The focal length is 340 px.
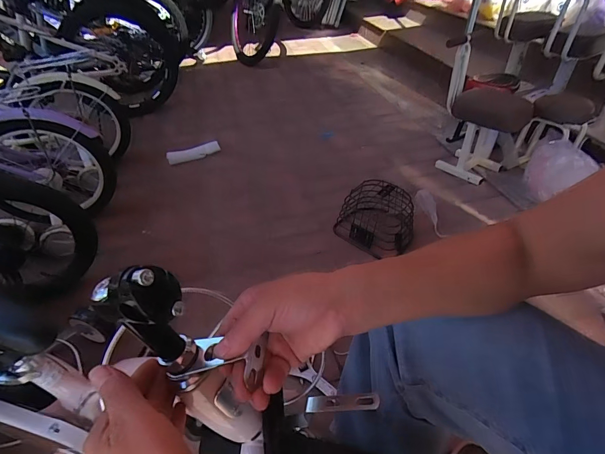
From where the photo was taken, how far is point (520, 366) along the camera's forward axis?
1.091 ft

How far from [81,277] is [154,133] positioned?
0.950 m

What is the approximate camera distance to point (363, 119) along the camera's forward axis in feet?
5.768

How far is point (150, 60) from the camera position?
7.184 feet

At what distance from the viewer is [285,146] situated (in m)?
1.520

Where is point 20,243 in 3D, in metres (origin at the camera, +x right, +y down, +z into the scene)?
(-0.716, 0.043, 0.865)

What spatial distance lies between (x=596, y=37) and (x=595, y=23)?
48mm

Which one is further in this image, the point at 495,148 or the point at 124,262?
the point at 495,148

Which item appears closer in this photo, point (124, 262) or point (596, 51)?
point (124, 262)

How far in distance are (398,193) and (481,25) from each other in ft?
3.708

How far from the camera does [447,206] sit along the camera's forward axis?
121.2 cm

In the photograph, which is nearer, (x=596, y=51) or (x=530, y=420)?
(x=530, y=420)

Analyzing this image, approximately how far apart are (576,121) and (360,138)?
0.785m

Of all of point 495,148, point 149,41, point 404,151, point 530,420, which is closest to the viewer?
point 530,420

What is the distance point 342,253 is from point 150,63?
1975mm

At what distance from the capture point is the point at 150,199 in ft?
4.024

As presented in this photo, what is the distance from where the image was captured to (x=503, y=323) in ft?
1.111

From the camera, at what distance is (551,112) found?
1.164m

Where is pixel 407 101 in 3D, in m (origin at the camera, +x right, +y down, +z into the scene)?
(0.591, -0.703, 1.917)

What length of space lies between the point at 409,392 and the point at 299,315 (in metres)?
0.192

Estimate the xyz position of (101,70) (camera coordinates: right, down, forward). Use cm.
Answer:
(-90.2, -70.0, 152.9)

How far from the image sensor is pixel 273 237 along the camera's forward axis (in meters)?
1.134

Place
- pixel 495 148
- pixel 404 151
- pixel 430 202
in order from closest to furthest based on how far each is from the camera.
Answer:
pixel 430 202
pixel 495 148
pixel 404 151
